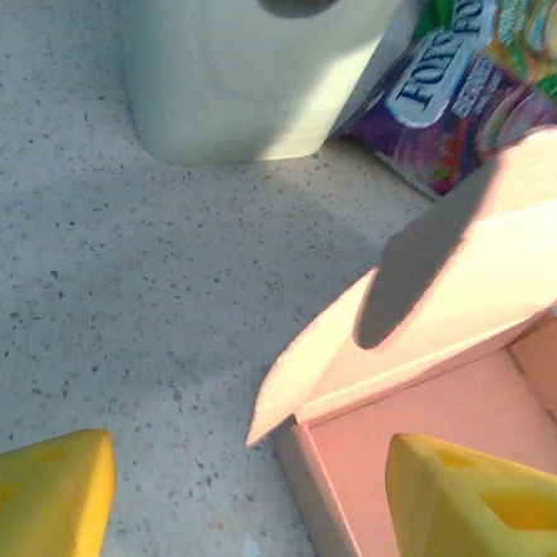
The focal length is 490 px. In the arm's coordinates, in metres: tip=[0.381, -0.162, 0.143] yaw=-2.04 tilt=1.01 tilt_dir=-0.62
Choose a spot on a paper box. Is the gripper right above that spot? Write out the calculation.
Paper box: at (445, 346)
Going straight down, the gripper lands at: (183, 511)
Error right in the picture: about 0.108 m
Error up in the picture: about 0.066 m
Picture right, in the arm's axes = (cos(yaw), sin(yaw)) = (cos(-2.04), sin(-2.04)) = (-0.452, -0.892)
Picture up, in the arm's axes = (-sin(yaw), cos(yaw)) = (0.892, -0.452)
Move = error right * picture right + error up * picture up = 0.108 * (-0.452, -0.892) + 0.066 * (0.892, -0.452) = (0.010, -0.126) m
Goal = tip + move = (0.381, -0.162) + (0.010, -0.126) = (0.391, -0.288) m
Distance to move = sqrt(0.010^2 + (-0.126)^2) = 0.126 m
Lined up (within 0.02 m)? 0.126 >= 0.02, so no
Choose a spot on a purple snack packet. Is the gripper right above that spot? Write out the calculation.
Purple snack packet: at (445, 108)
Going straight down, the gripper lands at: (183, 511)
Error right in the picture: about 0.139 m
Error up in the picture: about 0.221 m
Picture right, in the arm's axes = (cos(yaw), sin(yaw)) = (cos(-2.04), sin(-2.04)) = (-0.452, -0.892)
Picture up, in the arm's axes = (-sin(yaw), cos(yaw)) = (0.892, -0.452)
Move = error right * picture right + error up * picture up = 0.139 * (-0.452, -0.892) + 0.221 * (0.892, -0.452) = (0.134, -0.224) m
Goal = tip + move = (0.381, -0.162) + (0.134, -0.224) = (0.515, -0.386) m
Distance to move = sqrt(0.134^2 + (-0.224)^2) = 0.261 m
Lined up (within 0.02 m)? 0.261 >= 0.02, so no
